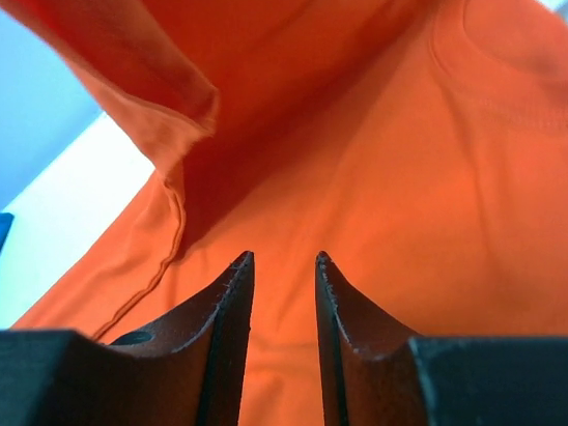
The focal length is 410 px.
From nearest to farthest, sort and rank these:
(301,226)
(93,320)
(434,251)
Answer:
(434,251)
(301,226)
(93,320)

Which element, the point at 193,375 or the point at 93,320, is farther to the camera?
the point at 93,320

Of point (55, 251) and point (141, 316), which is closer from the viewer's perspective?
point (141, 316)

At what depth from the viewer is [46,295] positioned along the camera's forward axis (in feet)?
1.279

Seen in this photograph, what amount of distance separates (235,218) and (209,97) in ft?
0.395

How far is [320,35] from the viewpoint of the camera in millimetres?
241

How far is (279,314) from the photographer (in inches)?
8.78

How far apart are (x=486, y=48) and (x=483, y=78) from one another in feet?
0.066

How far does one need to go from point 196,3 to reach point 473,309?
17.9 centimetres

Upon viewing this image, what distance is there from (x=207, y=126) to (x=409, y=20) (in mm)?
173

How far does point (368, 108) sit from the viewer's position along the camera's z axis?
252 mm

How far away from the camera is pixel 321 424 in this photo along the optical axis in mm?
180

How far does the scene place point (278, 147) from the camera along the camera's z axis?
0.288m

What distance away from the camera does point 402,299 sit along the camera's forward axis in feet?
0.605

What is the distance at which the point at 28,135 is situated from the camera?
55.6 centimetres

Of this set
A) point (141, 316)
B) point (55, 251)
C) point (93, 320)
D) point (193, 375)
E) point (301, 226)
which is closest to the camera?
point (193, 375)

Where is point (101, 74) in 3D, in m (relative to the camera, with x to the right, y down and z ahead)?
(-0.067, -0.051, 0.151)

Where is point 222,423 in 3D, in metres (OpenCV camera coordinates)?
(-0.014, 0.047, 0.090)

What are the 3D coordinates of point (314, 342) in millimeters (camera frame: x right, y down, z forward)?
(15, 65, 202)

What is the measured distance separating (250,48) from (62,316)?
0.281m

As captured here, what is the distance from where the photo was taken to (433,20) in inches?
9.90

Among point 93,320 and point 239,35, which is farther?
point 93,320

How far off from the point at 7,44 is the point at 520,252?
0.568m
